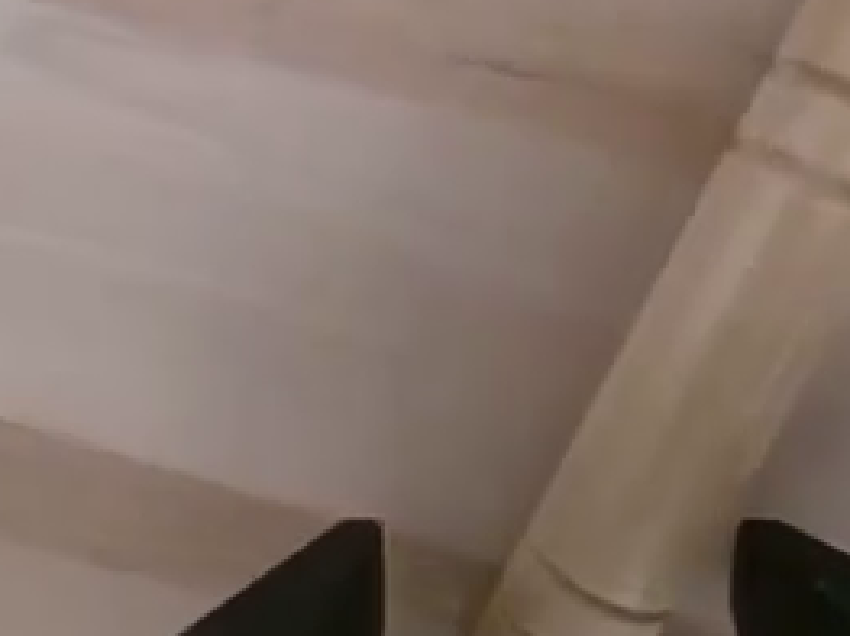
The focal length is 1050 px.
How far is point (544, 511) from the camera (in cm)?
10.8
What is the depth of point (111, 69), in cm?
11.1
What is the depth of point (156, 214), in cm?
11.4
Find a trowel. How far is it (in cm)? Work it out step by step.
Location: (722, 366)
Opposite edges: (601, 387), (758, 471)
Span in pixels = √((758 − 601)² + (471 − 387)²) = 178 px
Actual span ≈ 1.7 cm
Depth = focal length × actual span / span in pixels = 1050 × 1.7 / 178 = 10.0 cm
